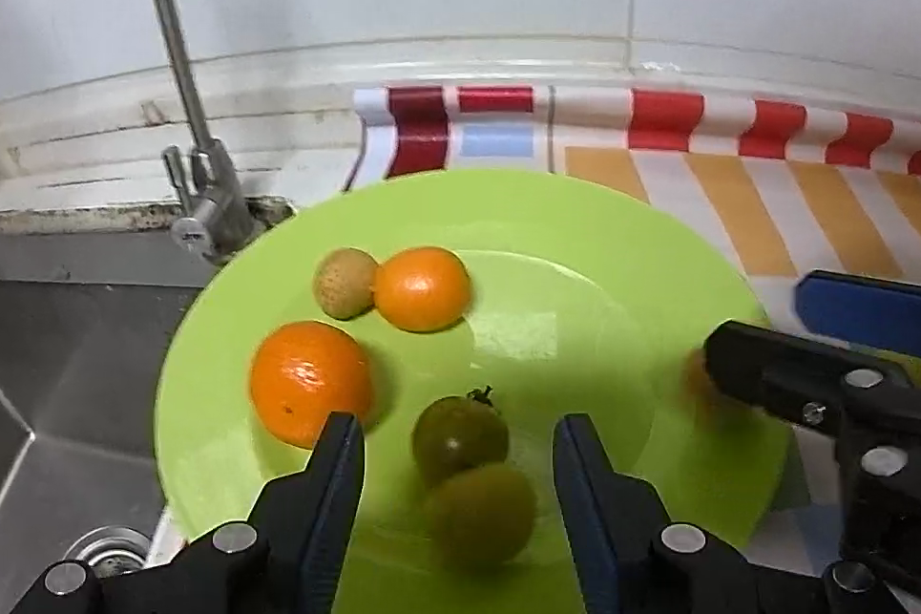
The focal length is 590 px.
The blurred green fruit at pixel column 482, row 515 has a width of 1.1 inches.
Judging by eye, the dark green tomato at pixel column 461, row 438 is 6.3 inches from the camera.
The distance from the camera to the small orange at pixel column 423, row 287 comes out to 8.2 inches.
